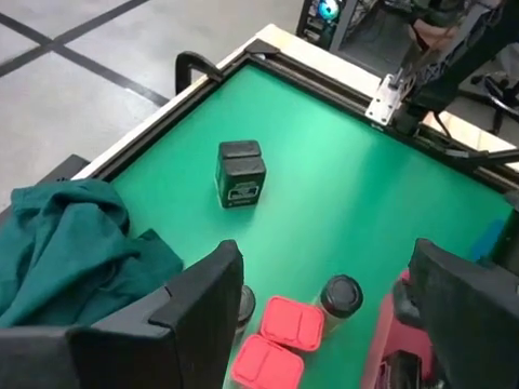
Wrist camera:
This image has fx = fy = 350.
Tell me the sideways offset of the cloth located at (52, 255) relative to the end effector. Say it as you would aloud.
twenty-seven centimetres to the left
Given the gripper's current pointing direction, how far ahead of the fingertips is the cloth? Say it as you would aloud.
twenty-three centimetres
